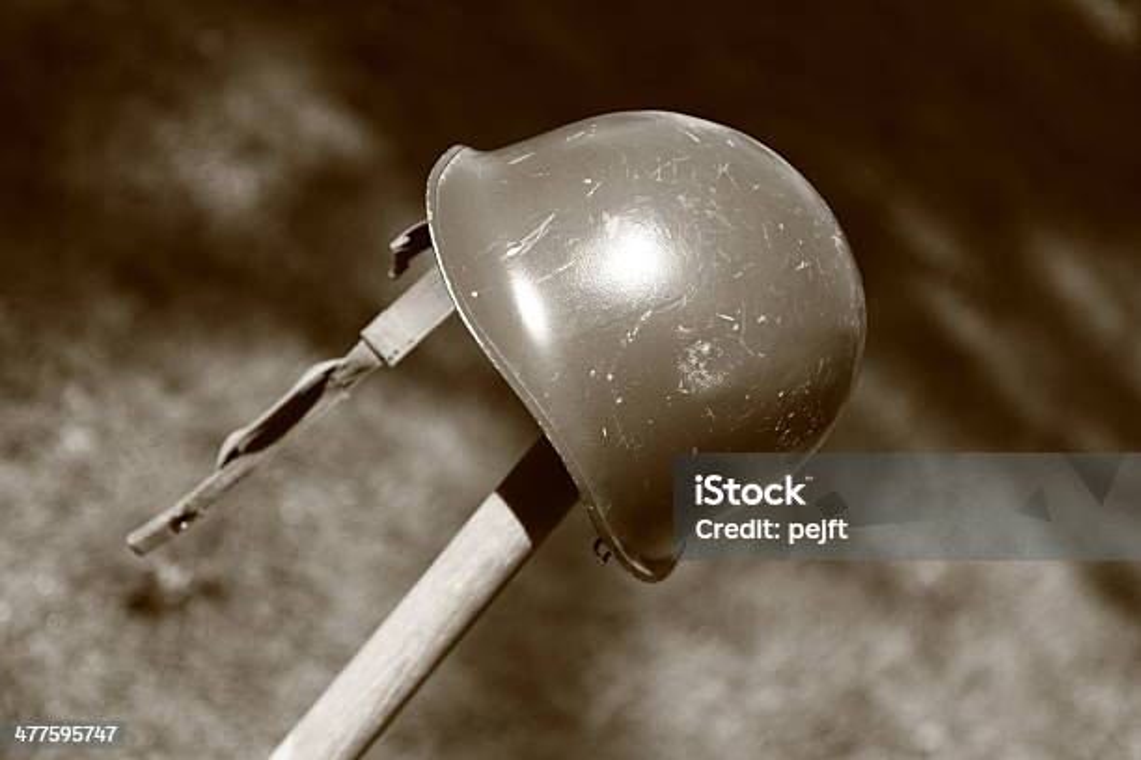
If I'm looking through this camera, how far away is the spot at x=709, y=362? 1.048 meters
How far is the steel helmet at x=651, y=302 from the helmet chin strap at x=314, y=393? 0.203 meters
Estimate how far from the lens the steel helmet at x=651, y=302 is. 1.038 meters
